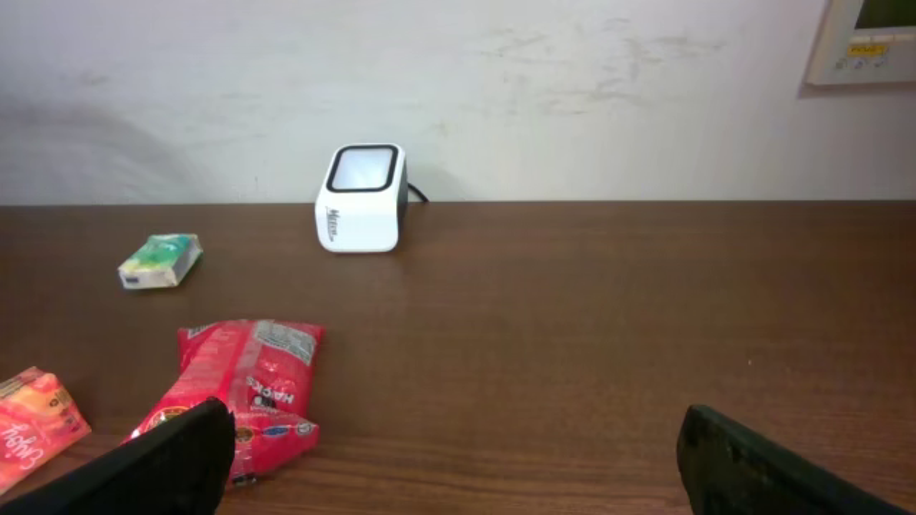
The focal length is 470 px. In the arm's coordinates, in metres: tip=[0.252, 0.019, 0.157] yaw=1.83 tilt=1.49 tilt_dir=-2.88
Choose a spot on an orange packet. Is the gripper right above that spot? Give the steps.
Orange packet: pixel (43, 424)
Spot straight below the gripper: below the picture
Gap right in the picture ≈ -0.260 m
Gap up in the picture ≈ 0.130 m
Picture right, in the arm's axes = (cos(yaw), sin(yaw)) = (cos(1.83), sin(1.83)) = (-0.256, 0.967)
Picture up, in the arm's axes = (-sin(yaw), cos(yaw)) = (-0.967, -0.256)
Move = gap right × picture right + gap up × picture up = -0.260 × (-0.256, 0.967) + 0.130 × (-0.967, -0.256) = (-0.059, -0.285) m
Goal = tip + move = (0.252, 0.019) + (-0.059, -0.285) = (0.193, -0.266) m
Distance to move = √((-0.059)² + (-0.285)²) = 0.291 m
Lined up (within 0.02 m)? 0.291 ≥ 0.02, so no
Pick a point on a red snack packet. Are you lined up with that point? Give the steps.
Red snack packet: pixel (244, 356)
Spot straight below the gripper: below the picture
Gap right in the picture ≈ -0.146 m
Gap up in the picture ≈ 0.168 m
Picture right, in the arm's axes = (cos(yaw), sin(yaw)) = (cos(1.83), sin(1.83)) = (-0.256, 0.967)
Picture up, in the arm's axes = (-sin(yaw), cos(yaw)) = (-0.967, -0.256)
Move = gap right × picture right + gap up × picture up = -0.146 × (-0.256, 0.967) + 0.168 × (-0.967, -0.256) = (-0.125, -0.184) m
Goal = tip + move = (0.252, 0.019) + (-0.125, -0.184) = (0.127, -0.165) m
Distance to move = √((-0.125)² + (-0.184)²) = 0.222 m
Lined up (within 0.02 m)? 0.222 ≥ 0.02, so no
